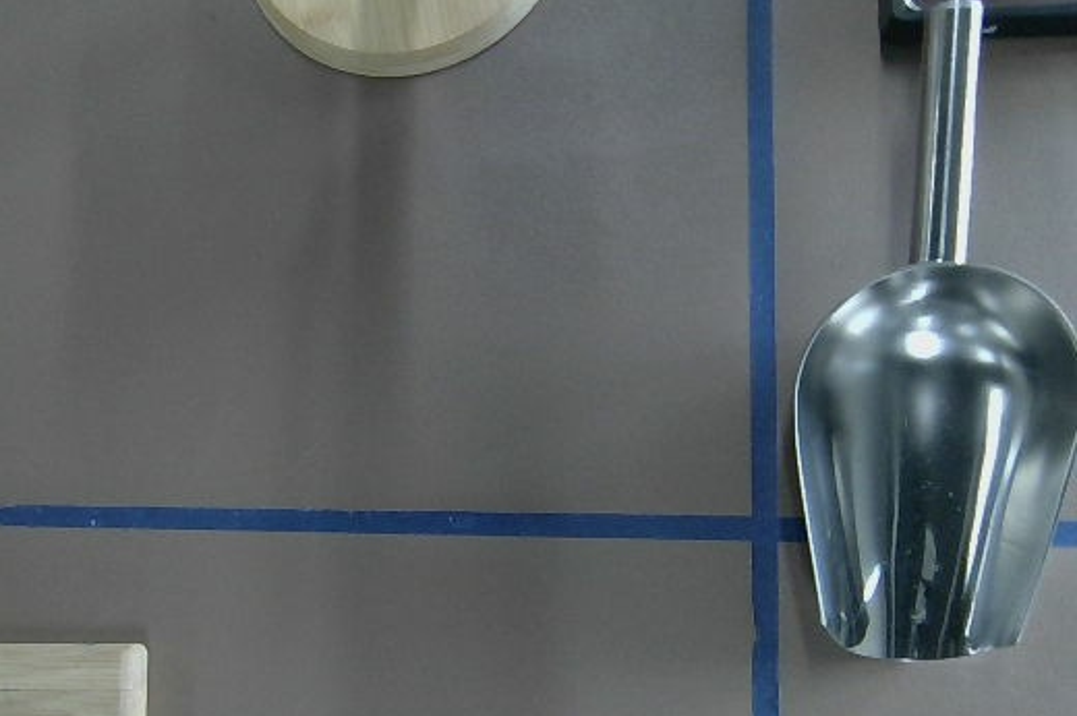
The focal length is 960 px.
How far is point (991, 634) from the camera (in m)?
0.350
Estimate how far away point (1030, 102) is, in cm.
38.9
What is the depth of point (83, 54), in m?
0.461
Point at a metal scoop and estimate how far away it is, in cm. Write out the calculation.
Location: (937, 385)
Edge pixels: (936, 7), (936, 657)
Apparent size = 657 - 7 = 650 px
Actual size ≈ 23.7 cm
Depth = focal length · actual size / apparent size = 960 · 23.7 / 650 = 35.0 cm
